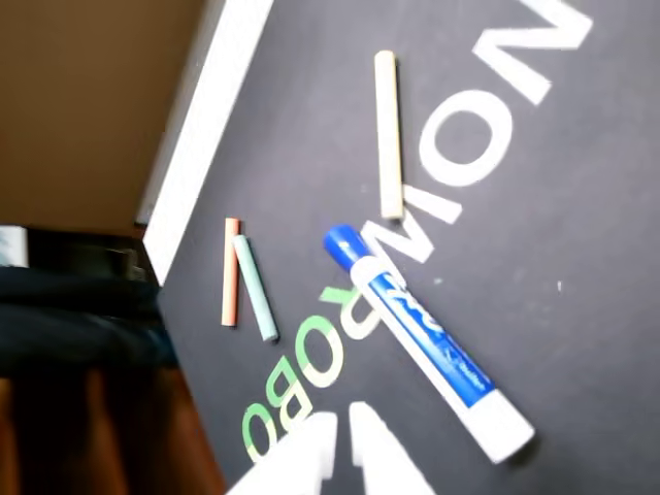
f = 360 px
depth of the marker @ (427,335)
Give it in cm. Roughly is fine. Return JSON.

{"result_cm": 15}

What's the z-distance of pixel (501,298) from the camera? Give it in cm. Roughly is fine. Return JSON.

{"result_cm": 14}

quick check: pixel (570,210) or pixel (152,56) closer to cam? Return JSON.

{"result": "pixel (570,210)"}

I want to know how far pixel (529,167) is from the camera. Give it in cm. Roughly is fine. Return JSON.

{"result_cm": 14}

Estimate the distance between the camera and pixel (263,166). Give it in cm. Roughly is fine. Return JSON.

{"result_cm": 26}

How far does the marker @ (427,335) sit from pixel (451,223)? Give it in cm. Roughly is fine. Return JSON.

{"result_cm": 5}

